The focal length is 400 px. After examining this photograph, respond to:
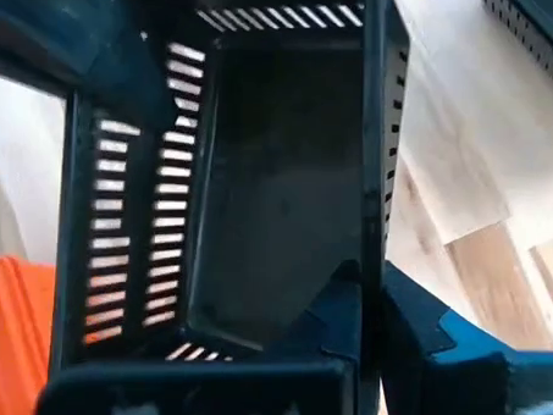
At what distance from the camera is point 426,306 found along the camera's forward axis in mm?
73

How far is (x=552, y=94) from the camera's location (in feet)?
0.727

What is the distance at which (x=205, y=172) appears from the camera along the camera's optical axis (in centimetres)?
16.6

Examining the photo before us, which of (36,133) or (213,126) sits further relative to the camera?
(36,133)

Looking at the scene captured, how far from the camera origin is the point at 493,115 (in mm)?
233

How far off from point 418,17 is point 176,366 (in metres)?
0.277

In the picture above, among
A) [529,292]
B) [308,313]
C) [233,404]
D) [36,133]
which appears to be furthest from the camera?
[36,133]

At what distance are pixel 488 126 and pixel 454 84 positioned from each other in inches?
1.36

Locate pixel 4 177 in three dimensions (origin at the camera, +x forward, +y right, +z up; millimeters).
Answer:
(373, -234, 26)

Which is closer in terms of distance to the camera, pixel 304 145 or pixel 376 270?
pixel 376 270

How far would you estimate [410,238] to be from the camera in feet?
0.817

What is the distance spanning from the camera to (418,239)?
9.73 inches

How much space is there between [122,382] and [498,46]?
0.276 meters

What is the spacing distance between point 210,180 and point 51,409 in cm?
13.1

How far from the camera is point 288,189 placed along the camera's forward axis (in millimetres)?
152

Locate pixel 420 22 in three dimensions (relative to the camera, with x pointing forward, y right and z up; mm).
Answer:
(251, 95, 122)

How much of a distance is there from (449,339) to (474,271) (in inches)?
7.85

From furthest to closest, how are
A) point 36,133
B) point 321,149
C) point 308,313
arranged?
point 36,133 > point 321,149 > point 308,313

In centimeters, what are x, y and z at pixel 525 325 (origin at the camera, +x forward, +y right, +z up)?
(22.3, 15.1, -7.2)

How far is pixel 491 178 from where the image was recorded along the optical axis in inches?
9.16

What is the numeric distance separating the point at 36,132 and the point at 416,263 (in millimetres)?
332

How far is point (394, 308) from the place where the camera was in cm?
7.4

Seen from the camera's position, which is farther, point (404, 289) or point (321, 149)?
point (321, 149)
